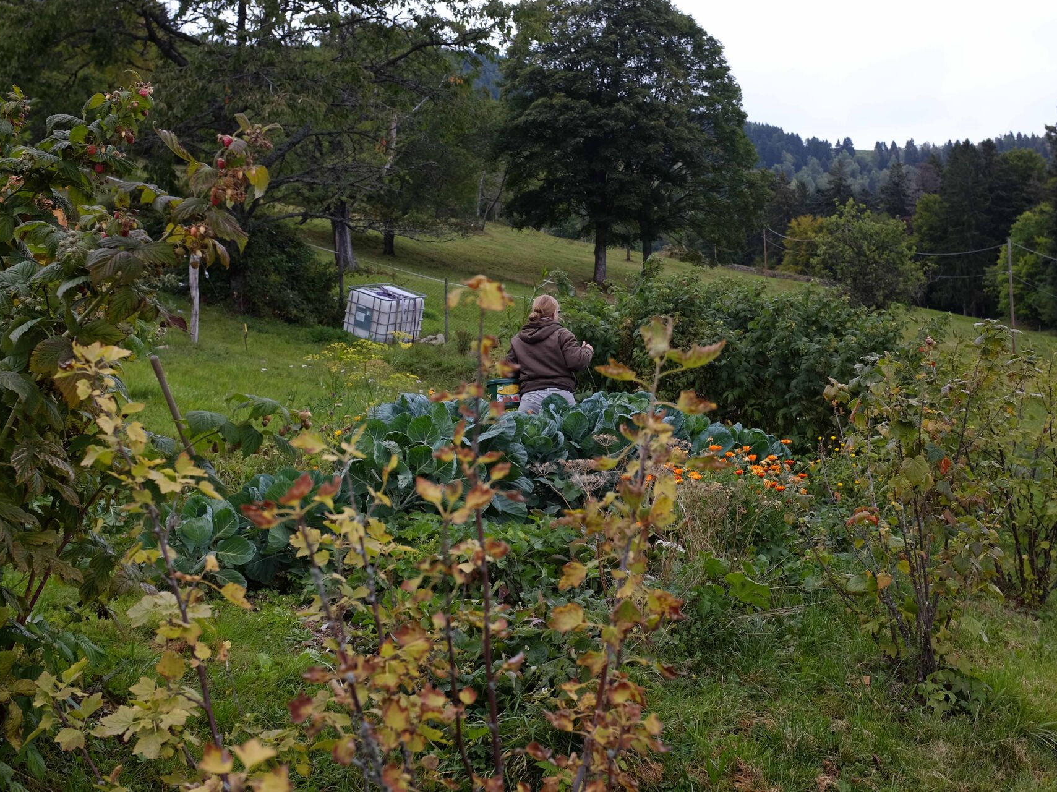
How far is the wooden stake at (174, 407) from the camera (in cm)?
202.7
